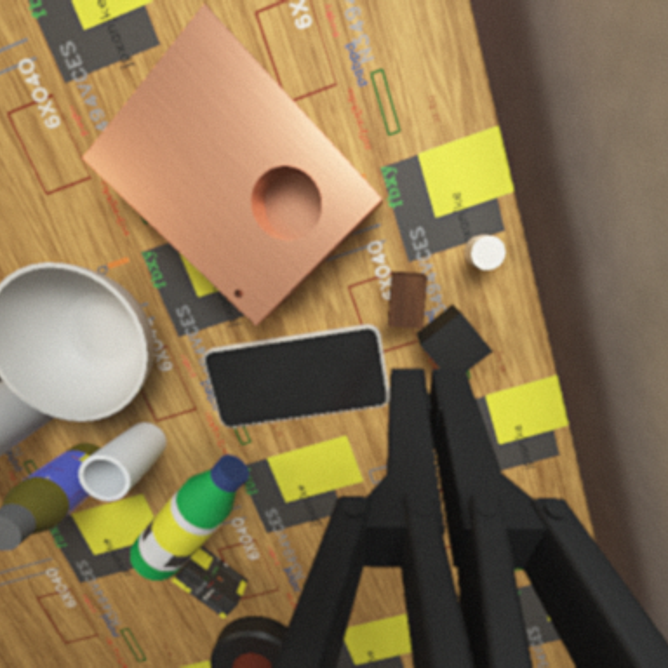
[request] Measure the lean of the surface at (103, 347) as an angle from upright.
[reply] approx. 90 degrees
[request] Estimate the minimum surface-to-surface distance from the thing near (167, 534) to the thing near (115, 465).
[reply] approx. 31 millimetres
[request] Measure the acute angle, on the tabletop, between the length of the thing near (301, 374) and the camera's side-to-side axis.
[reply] approx. 11 degrees
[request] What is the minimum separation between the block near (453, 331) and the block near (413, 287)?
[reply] approx. 7 millimetres
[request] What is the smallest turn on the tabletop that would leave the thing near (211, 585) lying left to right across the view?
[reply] approx. 42 degrees
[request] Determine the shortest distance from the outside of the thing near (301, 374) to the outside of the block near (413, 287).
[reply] approx. 13 millimetres
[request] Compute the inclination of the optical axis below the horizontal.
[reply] approx. 75 degrees
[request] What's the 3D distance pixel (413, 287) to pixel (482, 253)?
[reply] approx. 57 millimetres
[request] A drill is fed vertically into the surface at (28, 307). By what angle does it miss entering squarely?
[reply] approx. 61 degrees
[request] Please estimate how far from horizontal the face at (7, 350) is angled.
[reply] approx. 75 degrees
